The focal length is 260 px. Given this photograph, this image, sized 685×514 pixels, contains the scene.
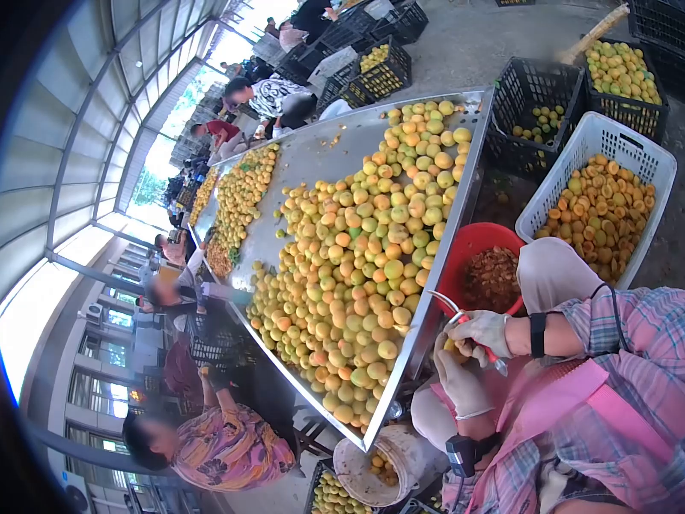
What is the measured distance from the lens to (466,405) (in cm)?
31.5

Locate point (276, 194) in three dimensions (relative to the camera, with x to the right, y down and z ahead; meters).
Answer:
(-0.369, -0.338, 1.392)

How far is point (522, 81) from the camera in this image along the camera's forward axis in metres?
0.745

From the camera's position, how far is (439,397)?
0.451m

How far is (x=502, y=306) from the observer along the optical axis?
0.686 m

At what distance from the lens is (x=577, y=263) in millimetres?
317

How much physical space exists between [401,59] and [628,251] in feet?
6.039

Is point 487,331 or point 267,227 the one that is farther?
point 267,227

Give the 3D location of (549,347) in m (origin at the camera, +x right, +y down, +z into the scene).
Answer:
(0.285, 0.132, 0.269)

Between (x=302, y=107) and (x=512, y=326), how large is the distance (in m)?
2.136

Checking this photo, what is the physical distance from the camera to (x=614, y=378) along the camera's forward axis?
13.9 centimetres

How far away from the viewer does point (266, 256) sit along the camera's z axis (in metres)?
1.277

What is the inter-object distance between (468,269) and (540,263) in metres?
0.489

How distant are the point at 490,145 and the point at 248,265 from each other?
1342 mm

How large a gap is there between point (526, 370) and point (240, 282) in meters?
1.415

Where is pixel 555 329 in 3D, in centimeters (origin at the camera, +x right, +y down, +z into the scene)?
(28.3, 10.1, 25.9)

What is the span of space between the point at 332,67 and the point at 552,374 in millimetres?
2861

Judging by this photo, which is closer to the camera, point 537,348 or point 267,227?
point 537,348

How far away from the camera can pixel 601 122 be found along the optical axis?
1.395 ft

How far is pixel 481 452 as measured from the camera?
0.858 ft
